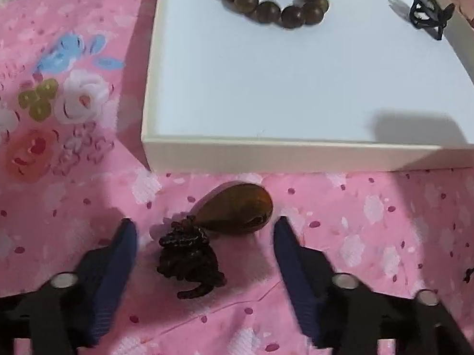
> Tell which is farther away: the brown teardrop pendant near [242, 208] or the white tray near [359, 91]. Tell me briefly.
The white tray is the more distant one.
> What's the end-to-end length of the brown teardrop pendant near [242, 208]? A rough figure will do. Tell me briefly.
Best guess, 4cm.
